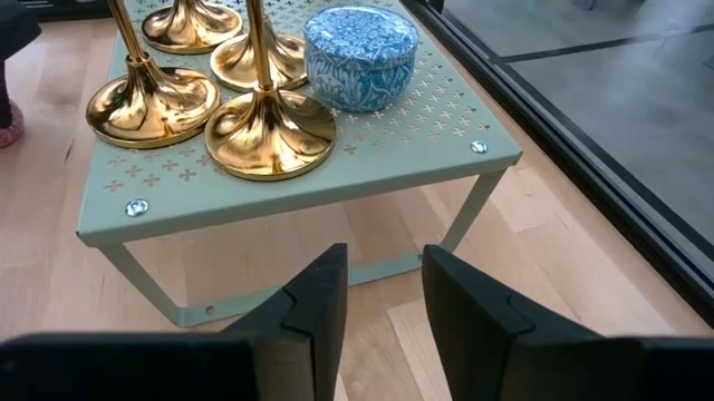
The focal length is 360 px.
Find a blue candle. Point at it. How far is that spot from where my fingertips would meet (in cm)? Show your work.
Where the fingertips would meet: pixel (390, 259), depth ≈ 10.9 cm
Blue candle: pixel (359, 56), depth ≈ 17.8 cm
Ahead = object depth - fingertip depth = 17.8 - 10.9 = 6.9 cm
Right of the fingertips ≈ -0.8 cm
Down from the fingertips ≈ -8.9 cm
Distance = √(ahead² + right² + down²) = √(6.9² + (-0.8)² + (-8.9)²) = 11.3 cm
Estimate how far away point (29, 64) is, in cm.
43.7
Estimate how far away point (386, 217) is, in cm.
33.0
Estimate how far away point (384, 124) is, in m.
0.203
